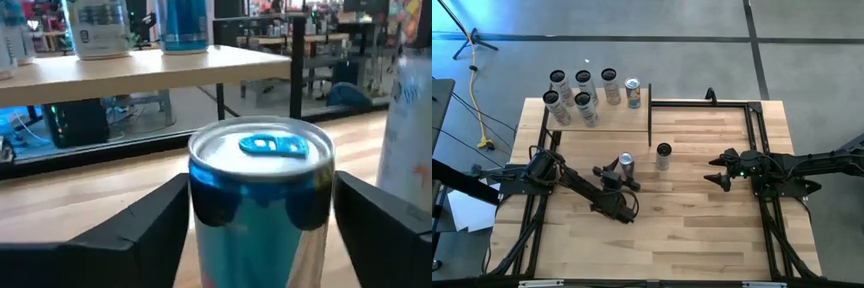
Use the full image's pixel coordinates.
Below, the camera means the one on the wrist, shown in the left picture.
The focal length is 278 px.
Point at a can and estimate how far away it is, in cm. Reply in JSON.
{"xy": [260, 197], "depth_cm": 8.0}
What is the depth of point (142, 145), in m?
0.414
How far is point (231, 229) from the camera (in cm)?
8.6
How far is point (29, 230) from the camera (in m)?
0.268
